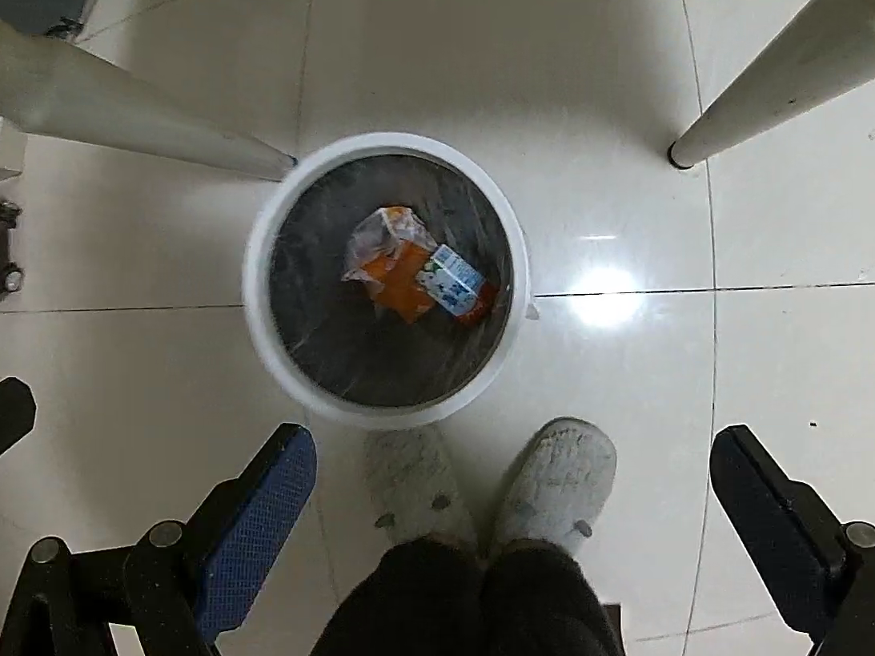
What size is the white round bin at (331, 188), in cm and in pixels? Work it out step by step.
Real size ≈ 25.1 cm
Edges: (369, 134), (402, 428)
Size in pixels = √((402 − 369)² + (428 − 134)²) = 296 px
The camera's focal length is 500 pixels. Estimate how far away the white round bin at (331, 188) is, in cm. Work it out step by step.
Distance = focal length × real size ÷ size in pixels = 500 × 25.1 ÷ 296 = 42.4 cm
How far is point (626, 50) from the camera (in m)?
0.638
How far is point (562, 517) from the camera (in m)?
0.590
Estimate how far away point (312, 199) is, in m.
0.429
